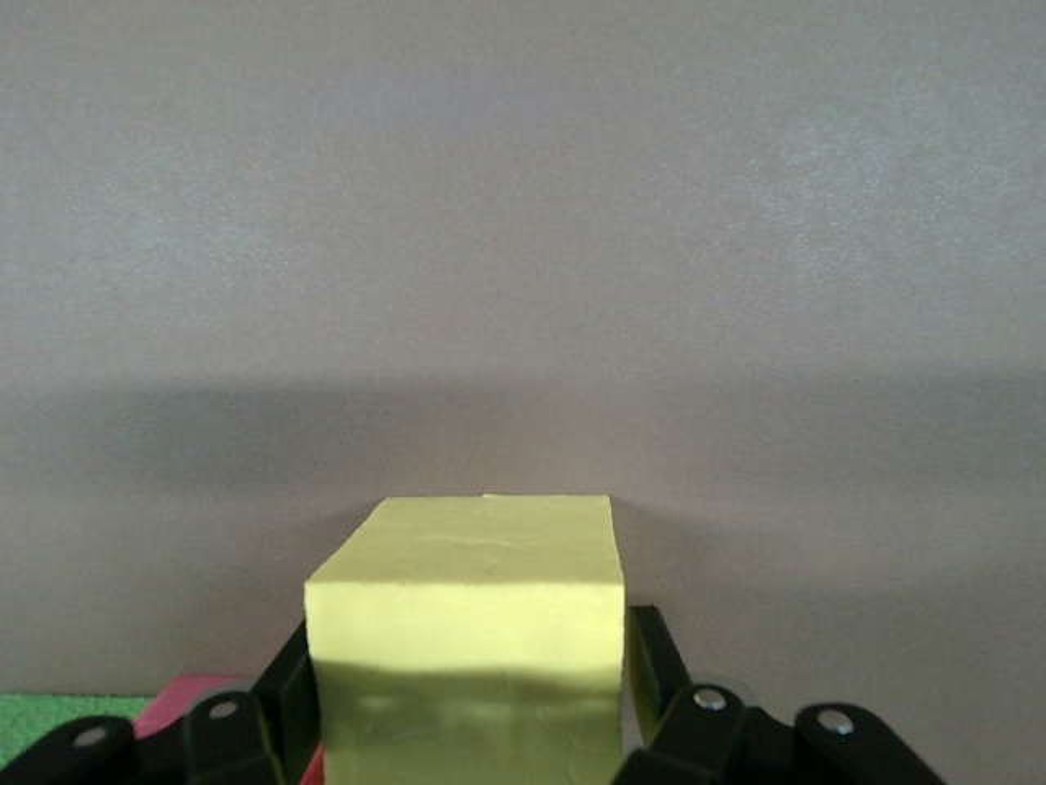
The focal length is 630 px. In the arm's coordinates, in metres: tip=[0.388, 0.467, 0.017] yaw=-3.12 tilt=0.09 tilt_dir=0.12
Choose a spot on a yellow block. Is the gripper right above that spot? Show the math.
Yellow block: pixel (473, 630)
Going straight down, the gripper lands at: (484, 625)
Gap right in the image ≈ 0.004 m
Gap up in the image ≈ 0.020 m
Image right, in the arm's axes = (cos(yaw), sin(yaw)) = (cos(-3.12), sin(-3.12)) = (-1.000, -0.022)
Image up, in the arm's axes = (-sin(yaw), cos(yaw)) = (0.022, -1.000)
Move = gap right * image right + gap up * image up = 0.004 * (-1.000, -0.022) + 0.020 * (0.022, -1.000) = (-0.004, -0.020) m
Target = tip + move = (0.388, 0.467) + (-0.004, -0.020) = (0.384, 0.447) m
Length of the move = sqrt((-0.004)^2 + (-0.020)^2) = 0.02040 m
Lined up (within 0.02 m)? 0.02040 >= 0.02, so no
